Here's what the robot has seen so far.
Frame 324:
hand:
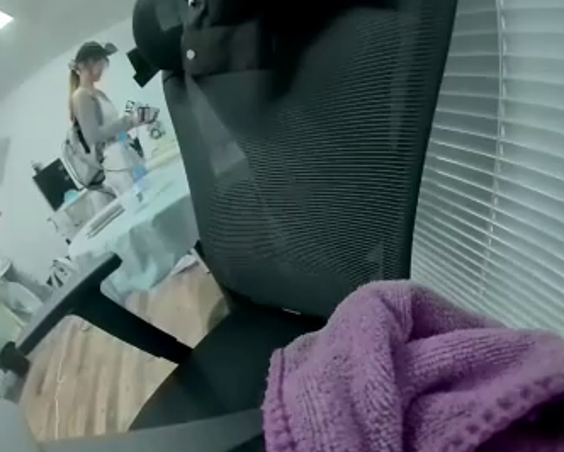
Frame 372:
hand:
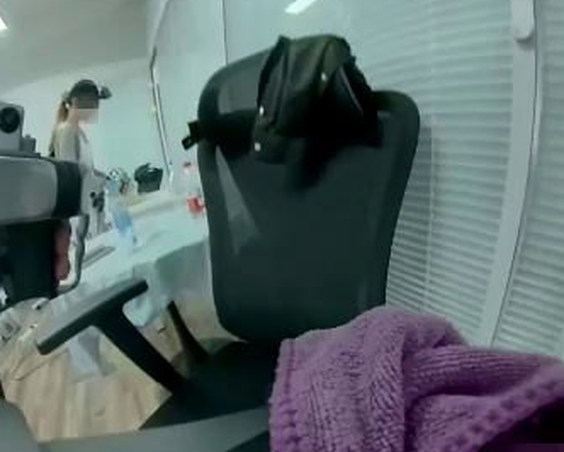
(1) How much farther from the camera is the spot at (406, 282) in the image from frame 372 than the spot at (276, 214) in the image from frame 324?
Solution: 184 mm
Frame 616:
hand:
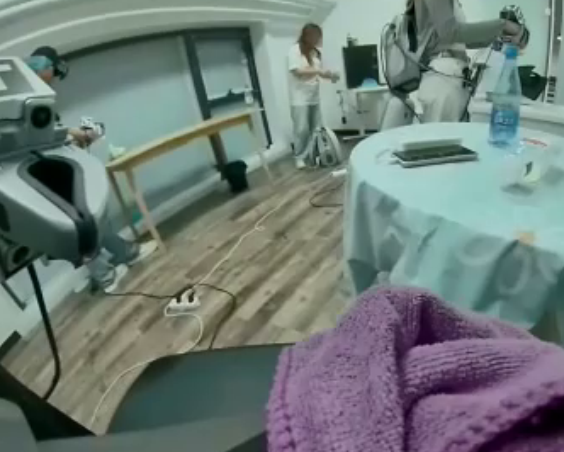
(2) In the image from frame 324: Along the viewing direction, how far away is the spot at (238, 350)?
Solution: 513 mm
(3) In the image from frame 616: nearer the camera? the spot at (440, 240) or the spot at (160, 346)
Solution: the spot at (440, 240)
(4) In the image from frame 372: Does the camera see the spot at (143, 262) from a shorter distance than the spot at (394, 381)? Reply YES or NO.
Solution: NO
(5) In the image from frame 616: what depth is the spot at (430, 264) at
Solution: 275 mm
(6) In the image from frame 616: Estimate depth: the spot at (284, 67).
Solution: 3685 mm
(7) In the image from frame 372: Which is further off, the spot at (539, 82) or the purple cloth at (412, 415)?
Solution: the spot at (539, 82)
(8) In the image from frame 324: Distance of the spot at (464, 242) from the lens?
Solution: 324 mm
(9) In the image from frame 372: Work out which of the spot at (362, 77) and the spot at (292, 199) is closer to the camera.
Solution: the spot at (362, 77)
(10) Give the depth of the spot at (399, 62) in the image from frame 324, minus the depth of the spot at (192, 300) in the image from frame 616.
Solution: -1288 mm
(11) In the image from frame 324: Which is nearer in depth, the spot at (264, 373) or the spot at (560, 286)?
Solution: the spot at (560, 286)
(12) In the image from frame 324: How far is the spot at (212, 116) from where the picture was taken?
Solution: 409 mm
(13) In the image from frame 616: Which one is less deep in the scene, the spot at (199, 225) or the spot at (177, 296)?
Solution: the spot at (177, 296)
